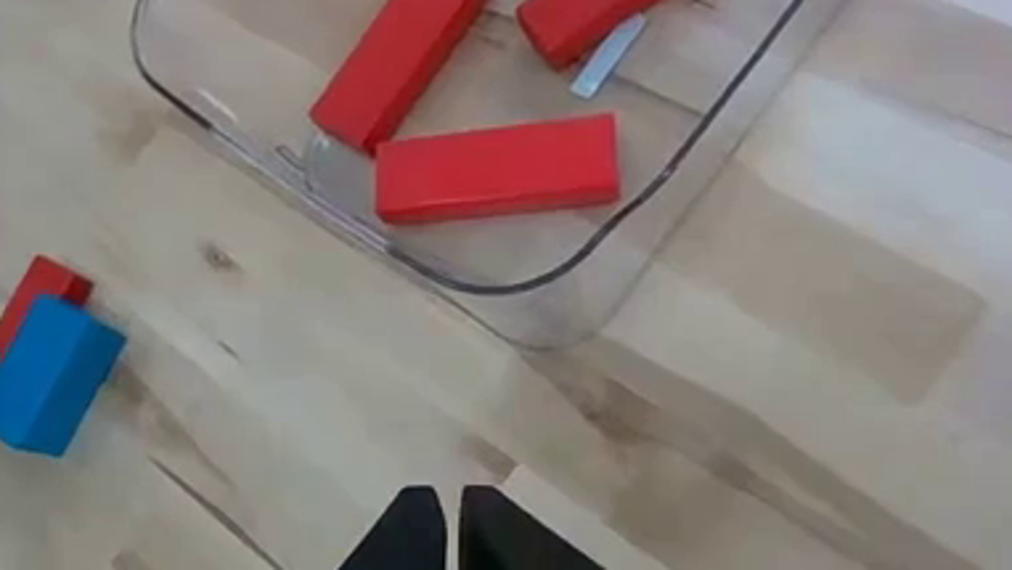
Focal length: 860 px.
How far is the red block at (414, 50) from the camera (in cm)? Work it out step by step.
Actual size: about 3.2 cm
Endpoints: (372, 21), (438, 66)
Apparent size = sqrt((438 - 372)^2 + (66 - 21)^2) = 80 px
Distance = focal length * actual size / apparent size = 860 * 3.2 / 80 = 34.4 cm
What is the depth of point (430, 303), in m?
0.334
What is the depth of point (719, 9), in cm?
32.3
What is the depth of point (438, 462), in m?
0.320
